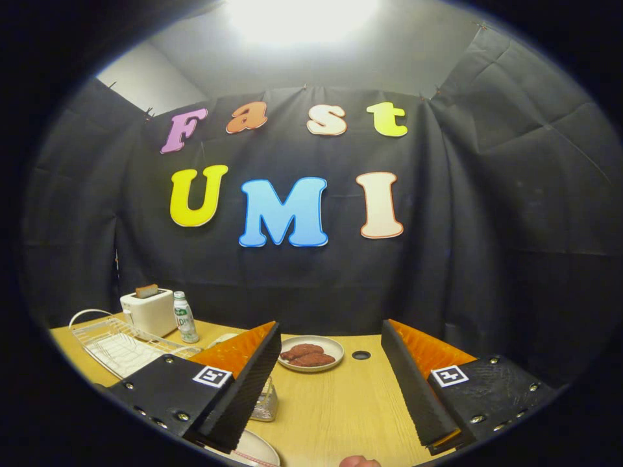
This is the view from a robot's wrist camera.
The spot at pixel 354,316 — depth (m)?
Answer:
0.741 m
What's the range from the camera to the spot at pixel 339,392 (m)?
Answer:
0.334 m
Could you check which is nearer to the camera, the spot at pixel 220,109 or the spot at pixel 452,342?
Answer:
the spot at pixel 452,342
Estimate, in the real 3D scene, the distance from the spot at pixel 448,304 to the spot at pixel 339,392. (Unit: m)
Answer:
0.562 m
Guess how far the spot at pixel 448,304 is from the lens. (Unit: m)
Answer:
0.637 m
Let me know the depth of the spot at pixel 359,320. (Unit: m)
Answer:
0.737 m
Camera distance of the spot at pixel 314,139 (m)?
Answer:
0.826 m
